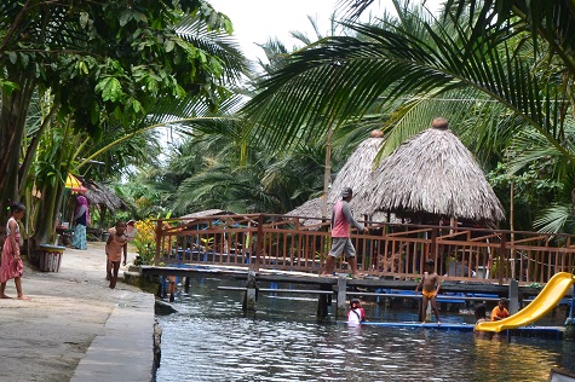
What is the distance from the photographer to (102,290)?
56.6ft

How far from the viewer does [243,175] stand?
40419 mm

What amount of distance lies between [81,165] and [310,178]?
10455 millimetres

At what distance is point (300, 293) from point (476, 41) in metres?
11.4

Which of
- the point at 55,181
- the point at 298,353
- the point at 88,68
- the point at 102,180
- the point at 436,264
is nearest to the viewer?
the point at 298,353

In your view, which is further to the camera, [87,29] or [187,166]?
[187,166]

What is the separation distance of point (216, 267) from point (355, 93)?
1058cm

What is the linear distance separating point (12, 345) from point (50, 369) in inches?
55.3

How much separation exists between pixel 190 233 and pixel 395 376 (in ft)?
34.4

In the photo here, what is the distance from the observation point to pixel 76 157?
2850cm

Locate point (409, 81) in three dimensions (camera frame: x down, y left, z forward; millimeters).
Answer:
(-899, -1002, 9938)

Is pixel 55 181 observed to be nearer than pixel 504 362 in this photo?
No

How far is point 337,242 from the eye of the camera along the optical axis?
792 inches

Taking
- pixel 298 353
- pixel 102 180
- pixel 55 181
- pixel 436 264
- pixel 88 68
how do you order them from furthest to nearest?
pixel 102 180 → pixel 55 181 → pixel 436 264 → pixel 88 68 → pixel 298 353

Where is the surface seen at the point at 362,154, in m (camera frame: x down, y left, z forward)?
(-0.86, -1.75, 28.29)

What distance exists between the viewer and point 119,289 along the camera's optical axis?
59.8ft

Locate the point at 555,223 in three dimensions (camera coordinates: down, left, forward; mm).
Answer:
(689, -5787, 25899)

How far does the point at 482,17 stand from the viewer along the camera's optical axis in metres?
8.35

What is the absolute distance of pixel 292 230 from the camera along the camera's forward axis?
21072 mm

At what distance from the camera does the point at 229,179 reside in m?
40.5

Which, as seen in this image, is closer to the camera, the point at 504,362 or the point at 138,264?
the point at 504,362

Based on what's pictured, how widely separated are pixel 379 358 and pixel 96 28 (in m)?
6.27

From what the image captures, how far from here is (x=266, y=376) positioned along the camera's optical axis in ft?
34.7
